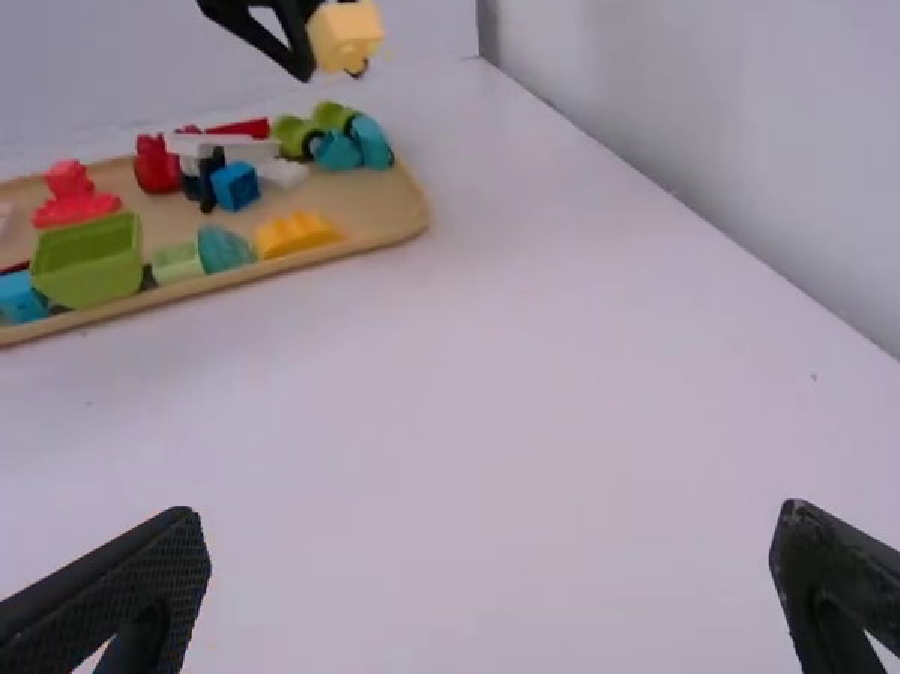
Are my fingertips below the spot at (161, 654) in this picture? no
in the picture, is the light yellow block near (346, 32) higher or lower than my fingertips higher
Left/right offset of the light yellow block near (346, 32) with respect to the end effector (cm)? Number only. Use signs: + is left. +7.2
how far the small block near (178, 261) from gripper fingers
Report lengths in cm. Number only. 39.0
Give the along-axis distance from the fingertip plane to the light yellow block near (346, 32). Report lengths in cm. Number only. 26.3
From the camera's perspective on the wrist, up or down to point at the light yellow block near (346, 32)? up
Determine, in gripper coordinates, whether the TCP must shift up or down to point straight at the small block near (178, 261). down
